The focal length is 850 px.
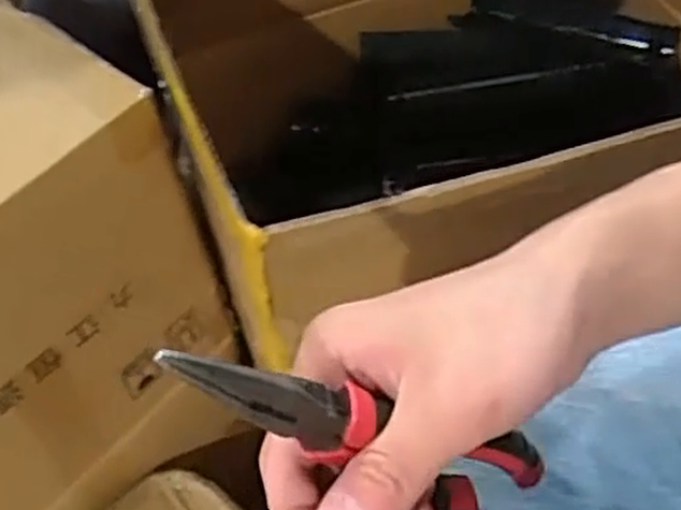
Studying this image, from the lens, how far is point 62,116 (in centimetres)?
51.2

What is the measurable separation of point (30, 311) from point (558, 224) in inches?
14.42

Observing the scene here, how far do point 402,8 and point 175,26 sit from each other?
288 mm

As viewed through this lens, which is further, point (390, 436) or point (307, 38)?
point (307, 38)

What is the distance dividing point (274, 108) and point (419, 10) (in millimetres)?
219

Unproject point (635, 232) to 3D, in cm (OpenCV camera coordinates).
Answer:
(10.0, -0.8, 29.9)

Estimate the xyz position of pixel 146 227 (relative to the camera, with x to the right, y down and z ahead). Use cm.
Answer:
(-13.6, -1.9, 58.8)

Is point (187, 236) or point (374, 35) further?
point (374, 35)

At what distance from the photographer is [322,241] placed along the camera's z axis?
46.1cm

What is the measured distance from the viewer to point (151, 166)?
0.564 m

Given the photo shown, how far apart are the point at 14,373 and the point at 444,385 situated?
37.9 cm

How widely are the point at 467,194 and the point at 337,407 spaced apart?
231mm

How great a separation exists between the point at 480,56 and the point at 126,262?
57.2 centimetres

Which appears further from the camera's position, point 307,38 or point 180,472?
point 307,38

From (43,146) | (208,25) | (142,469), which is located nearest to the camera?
(43,146)

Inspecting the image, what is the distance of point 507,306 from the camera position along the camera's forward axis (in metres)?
0.268

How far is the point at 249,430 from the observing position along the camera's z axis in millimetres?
774

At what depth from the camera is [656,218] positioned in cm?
30.4

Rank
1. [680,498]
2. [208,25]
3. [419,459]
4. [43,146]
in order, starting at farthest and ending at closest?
[208,25], [43,146], [680,498], [419,459]

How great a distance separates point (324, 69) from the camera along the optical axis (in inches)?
38.93

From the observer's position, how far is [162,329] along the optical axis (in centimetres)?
65.0

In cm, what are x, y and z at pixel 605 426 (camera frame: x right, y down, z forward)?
(12.5, 8.1, 42.5)

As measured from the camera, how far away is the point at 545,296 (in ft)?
0.895
